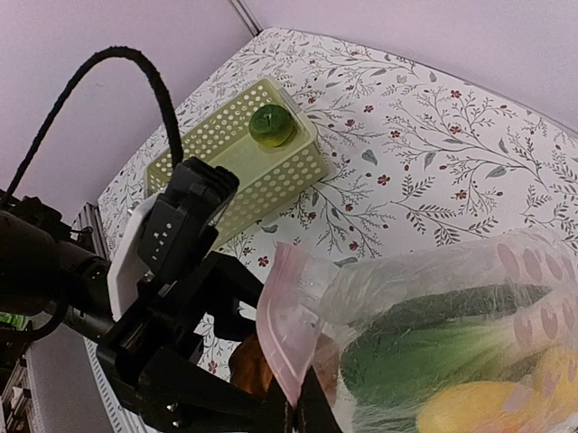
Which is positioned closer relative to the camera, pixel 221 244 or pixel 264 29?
pixel 221 244

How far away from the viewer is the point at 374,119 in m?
0.46

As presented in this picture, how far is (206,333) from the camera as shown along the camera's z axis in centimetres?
41.5

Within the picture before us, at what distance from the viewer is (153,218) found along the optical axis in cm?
11.4

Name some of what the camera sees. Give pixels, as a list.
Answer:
- black cable [116, 52]

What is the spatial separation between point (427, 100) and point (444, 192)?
16.8cm

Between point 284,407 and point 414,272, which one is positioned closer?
point 284,407

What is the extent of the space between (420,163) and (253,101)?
0.31 meters

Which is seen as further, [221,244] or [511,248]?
[221,244]

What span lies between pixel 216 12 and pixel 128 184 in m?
0.54

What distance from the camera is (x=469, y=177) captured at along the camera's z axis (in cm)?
34.8

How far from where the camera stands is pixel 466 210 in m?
0.33

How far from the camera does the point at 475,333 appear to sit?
0.24 m

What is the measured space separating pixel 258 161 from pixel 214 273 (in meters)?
0.36

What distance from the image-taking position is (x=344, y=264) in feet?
1.22

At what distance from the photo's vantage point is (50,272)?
13.9cm

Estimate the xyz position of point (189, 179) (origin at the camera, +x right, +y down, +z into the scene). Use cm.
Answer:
(-3.8, -1.4, 11.2)

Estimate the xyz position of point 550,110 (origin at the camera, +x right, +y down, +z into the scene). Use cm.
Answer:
(38.6, -15.5, 32.5)
